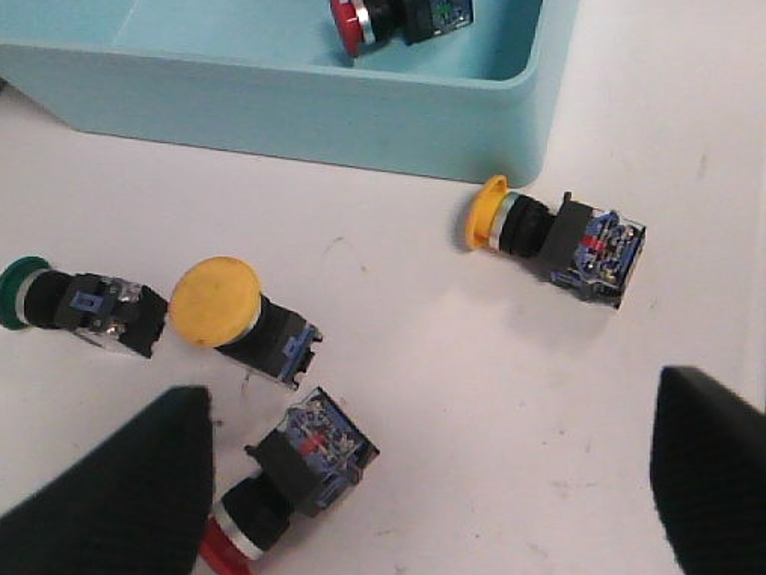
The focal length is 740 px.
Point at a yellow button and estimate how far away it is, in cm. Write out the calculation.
Pixel: (214, 305)
Endpoints: (171, 301), (260, 301)
Span in pixels = 260 - 171 = 89 px
Actual span: about 3.8 cm
Distance = focal length * actual span / span in pixels = 740 * 3.8 / 89 = 31.6 cm
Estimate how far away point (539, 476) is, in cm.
33.6
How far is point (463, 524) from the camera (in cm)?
33.3
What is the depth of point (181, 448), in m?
0.097
